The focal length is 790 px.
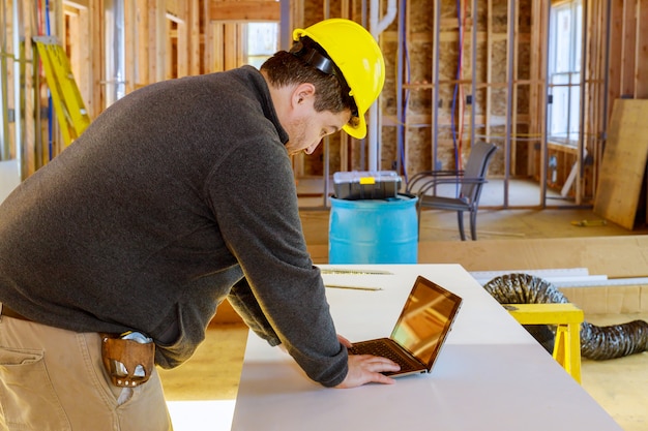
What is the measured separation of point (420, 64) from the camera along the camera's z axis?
10469mm

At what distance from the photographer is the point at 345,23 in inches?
65.1

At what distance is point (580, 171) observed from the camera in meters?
8.26

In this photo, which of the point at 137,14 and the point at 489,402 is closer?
the point at 489,402

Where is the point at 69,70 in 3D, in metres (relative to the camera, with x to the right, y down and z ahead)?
(-2.12, -1.21, 6.56)

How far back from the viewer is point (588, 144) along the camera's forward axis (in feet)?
28.7

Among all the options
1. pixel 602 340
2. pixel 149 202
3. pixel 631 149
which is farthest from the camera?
pixel 631 149

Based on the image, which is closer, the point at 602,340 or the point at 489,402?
the point at 489,402

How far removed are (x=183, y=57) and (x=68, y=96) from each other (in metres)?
3.92

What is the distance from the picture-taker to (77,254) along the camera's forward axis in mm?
1394

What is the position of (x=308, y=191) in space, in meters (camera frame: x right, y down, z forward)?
(-0.18, -0.28, 9.37)

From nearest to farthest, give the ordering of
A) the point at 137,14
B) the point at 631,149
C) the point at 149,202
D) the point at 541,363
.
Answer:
the point at 149,202 → the point at 541,363 → the point at 631,149 → the point at 137,14

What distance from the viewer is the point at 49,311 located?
144 centimetres

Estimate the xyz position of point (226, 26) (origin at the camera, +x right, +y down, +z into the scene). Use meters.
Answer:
(-1.43, -2.77, 11.48)

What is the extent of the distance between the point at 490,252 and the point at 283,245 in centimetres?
330

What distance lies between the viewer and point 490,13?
33.7ft

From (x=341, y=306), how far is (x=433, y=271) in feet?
1.76

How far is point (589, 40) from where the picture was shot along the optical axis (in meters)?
8.82

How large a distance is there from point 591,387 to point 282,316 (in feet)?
8.12

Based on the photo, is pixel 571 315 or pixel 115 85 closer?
pixel 571 315

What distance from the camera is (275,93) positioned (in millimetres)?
1523

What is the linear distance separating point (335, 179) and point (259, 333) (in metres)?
2.52

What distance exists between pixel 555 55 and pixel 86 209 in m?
9.86
